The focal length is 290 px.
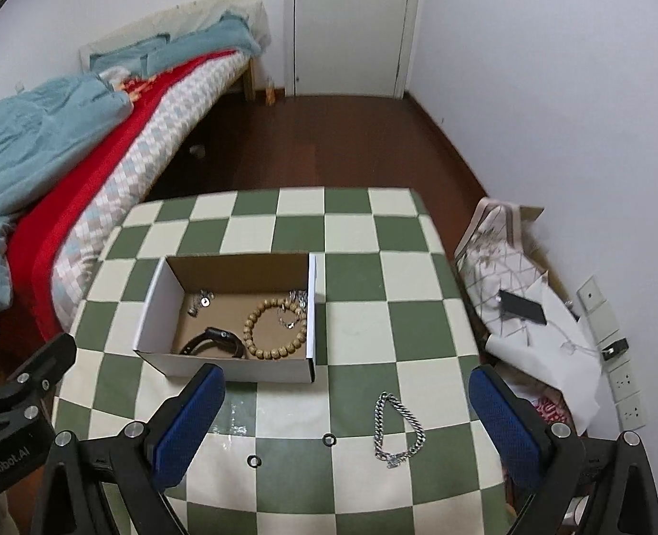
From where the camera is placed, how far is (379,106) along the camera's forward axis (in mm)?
1923

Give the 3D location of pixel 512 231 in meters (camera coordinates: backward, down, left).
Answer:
(-0.741, -0.112, -0.536)

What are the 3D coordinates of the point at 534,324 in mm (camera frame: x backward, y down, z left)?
(-597, 139, -514)

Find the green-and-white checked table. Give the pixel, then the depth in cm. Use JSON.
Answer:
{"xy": [357, 326], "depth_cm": 33.7}

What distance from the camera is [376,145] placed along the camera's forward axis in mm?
1506

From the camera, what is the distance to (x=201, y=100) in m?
0.925

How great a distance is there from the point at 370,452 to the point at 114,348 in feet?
1.117

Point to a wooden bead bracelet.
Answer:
(274, 328)

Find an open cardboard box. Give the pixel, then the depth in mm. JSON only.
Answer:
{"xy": [234, 369], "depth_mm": 258}

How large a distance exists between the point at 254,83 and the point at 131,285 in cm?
211.1

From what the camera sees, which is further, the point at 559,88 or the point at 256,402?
the point at 559,88

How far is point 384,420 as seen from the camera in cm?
26.7

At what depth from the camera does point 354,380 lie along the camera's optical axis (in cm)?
29.7

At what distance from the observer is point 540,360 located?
0.494 m

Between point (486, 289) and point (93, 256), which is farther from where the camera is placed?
point (486, 289)

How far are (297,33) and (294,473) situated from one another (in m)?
2.355

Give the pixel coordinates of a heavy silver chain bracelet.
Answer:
[398,428]

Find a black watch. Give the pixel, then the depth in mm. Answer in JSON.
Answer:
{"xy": [214, 340], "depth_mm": 299}

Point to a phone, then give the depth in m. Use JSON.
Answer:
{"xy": [522, 311], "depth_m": 0.616}

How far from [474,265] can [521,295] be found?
6.35 inches

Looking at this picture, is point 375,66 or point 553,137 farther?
point 375,66

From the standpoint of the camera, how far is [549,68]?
592 millimetres

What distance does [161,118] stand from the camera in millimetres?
733
